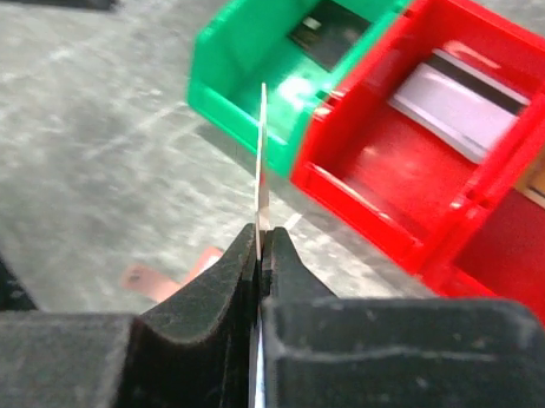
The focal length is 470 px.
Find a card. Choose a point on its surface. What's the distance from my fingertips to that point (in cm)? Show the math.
Where the fingertips would meet: pixel (274, 231), depth ~ 14.9 cm
Card: pixel (330, 28), depth ~ 43.2 cm
Ahead = object depth - fingertip depth = 43.2 - 14.9 = 28.3 cm
Right of the fingertips ~ 4.7 cm
Down from the fingertips ~ -15.7 cm
Distance = sqrt(ahead**2 + right**2 + down**2) = sqrt(28.3**2 + 4.7**2 + (-15.7)**2) = 32.7 cm
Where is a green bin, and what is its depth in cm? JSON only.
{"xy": [244, 50], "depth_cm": 41.4}
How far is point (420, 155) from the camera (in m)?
0.383
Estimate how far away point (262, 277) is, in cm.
10.4
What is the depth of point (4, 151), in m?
0.467
